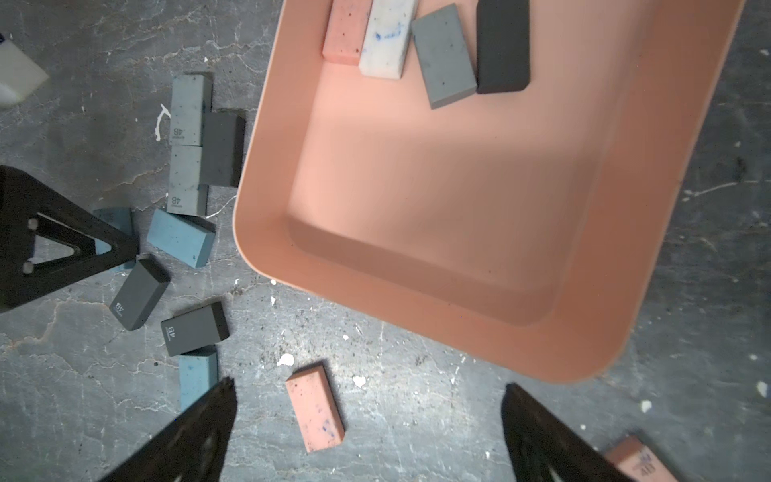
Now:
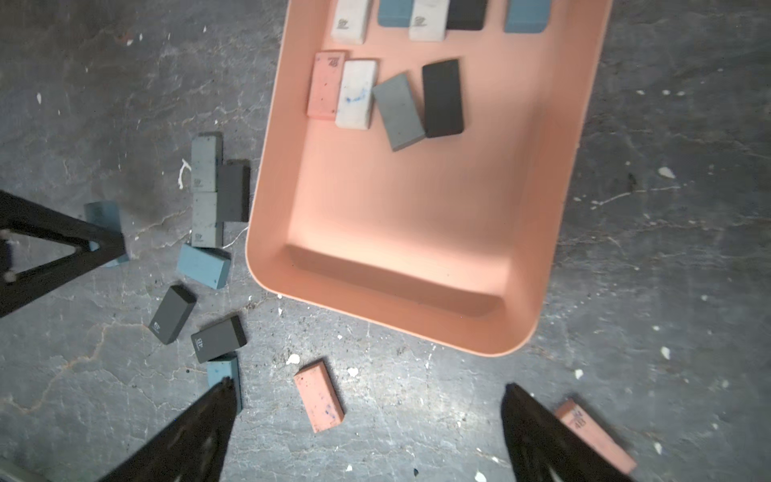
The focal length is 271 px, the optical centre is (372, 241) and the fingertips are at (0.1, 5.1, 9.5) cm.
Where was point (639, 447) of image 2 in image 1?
out of view
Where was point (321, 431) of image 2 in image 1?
[315, 451]
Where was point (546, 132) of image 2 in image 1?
[638, 93]
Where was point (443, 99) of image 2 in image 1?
[505, 41]
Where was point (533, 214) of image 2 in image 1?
[613, 200]
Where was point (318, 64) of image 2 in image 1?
out of view
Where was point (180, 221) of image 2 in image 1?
[154, 181]
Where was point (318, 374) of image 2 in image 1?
[316, 381]
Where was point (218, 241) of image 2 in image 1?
[200, 208]
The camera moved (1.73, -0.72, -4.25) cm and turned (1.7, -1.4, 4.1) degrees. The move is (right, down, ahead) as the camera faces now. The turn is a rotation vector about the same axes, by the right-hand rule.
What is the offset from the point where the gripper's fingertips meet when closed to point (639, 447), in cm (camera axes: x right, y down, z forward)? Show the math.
Same point in image 1: out of view, so can't triangulate
Estimated depth ~ 17.7 cm
Right of the camera ~ 17.6 cm
Down from the camera ~ 12.5 cm
Offset = (right, down, depth) - fingertips = (17.6, 12.5, 17.7) - (0.1, 5.1, 9.5) = (17.5, 7.4, 8.2) cm
Would closing now pinch that exact spot? no
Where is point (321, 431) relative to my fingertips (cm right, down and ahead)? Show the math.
Same point in image 1: (315, 451)
Lens distortion: small
With the camera's turn undone = (315, 451) rotated by (-1.7, 1.4, -4.1) degrees = (336, 467)
Shift in y = 467 - 431 = 36 px
Pixels from centre = 467 - 241 = 226 px
Depth = (focal length * move down - pixels from centre * move ahead) / shift = (271 * (-0.72) - 226 * (-4.25)) / 36 = (-195.12 - (-960.5)) / 36 = 765.38 / 36 = 21.3 cm
Right of the camera ~ -3.9 cm
Down from the camera ~ 14.0 cm
Offset = (right, down, depth) - fingertips = (-3.9, 14.0, 21.3) - (0.1, 5.1, 9.5) = (-4.0, 8.9, 11.8) cm
Would closing now pinch that exact spot? no
